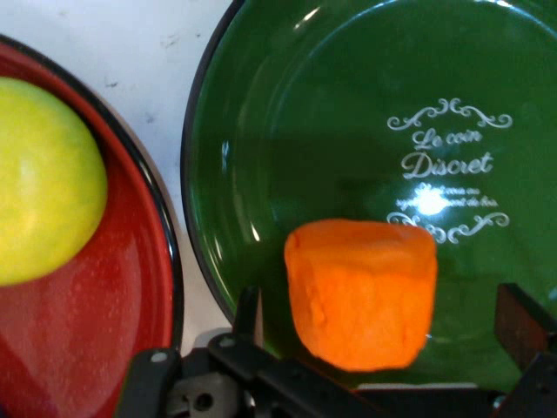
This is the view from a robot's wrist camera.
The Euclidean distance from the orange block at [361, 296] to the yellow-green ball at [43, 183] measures 5 in.
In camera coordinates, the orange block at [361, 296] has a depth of 8 in.
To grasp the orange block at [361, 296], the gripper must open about 2 in.
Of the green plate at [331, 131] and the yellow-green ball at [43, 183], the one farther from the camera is the green plate.
